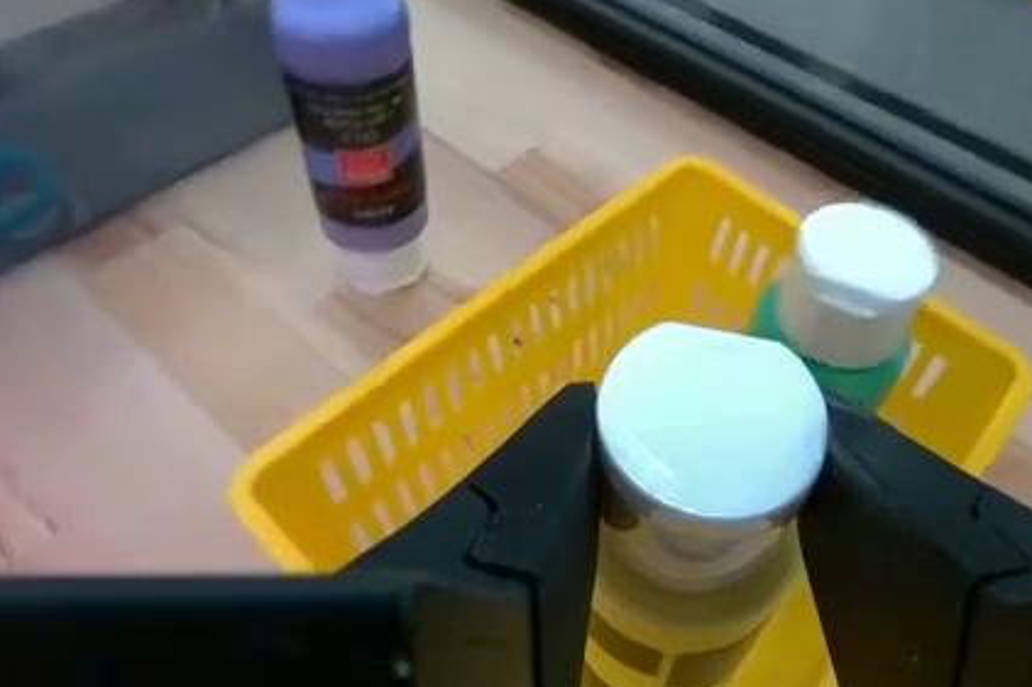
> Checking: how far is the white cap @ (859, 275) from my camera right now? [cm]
Roughly 14.9 cm.
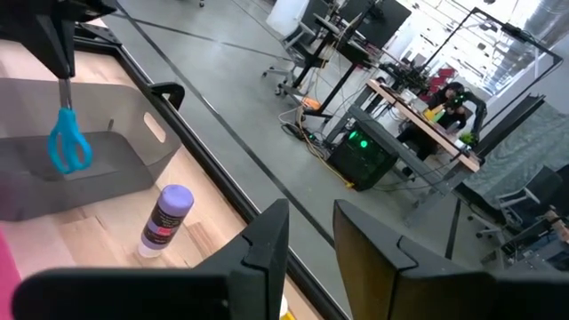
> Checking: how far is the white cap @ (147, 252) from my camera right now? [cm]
Roughly 32.8 cm.
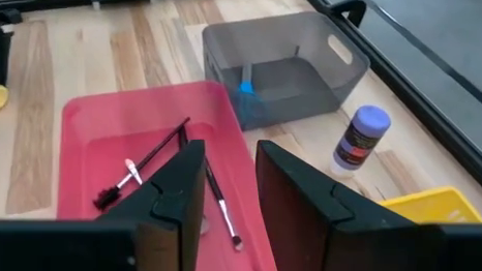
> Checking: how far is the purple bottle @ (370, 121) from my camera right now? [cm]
Roughly 33.4 cm.
